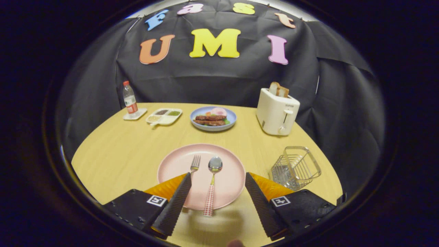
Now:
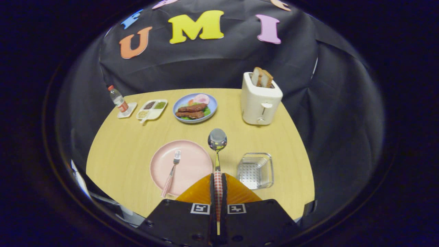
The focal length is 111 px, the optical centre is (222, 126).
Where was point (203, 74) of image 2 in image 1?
[218, 91]
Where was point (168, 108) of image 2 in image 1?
[184, 116]
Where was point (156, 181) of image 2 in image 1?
hidden
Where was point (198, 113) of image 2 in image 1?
[218, 121]
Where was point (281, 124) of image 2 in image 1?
[297, 135]
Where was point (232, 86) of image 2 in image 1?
[246, 105]
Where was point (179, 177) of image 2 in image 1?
[198, 186]
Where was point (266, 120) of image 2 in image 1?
[287, 129]
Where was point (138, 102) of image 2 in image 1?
[149, 108]
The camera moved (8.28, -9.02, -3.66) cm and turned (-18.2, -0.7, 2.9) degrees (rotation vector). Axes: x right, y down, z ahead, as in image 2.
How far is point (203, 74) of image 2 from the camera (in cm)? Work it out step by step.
In image 1: (218, 91)
Lens distortion: too large to triangulate
Depth by eye ≈ 64.3 cm
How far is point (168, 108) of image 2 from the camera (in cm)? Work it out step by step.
In image 1: (184, 116)
Lens distortion: too large to triangulate
Depth by eye ≈ 50.4 cm
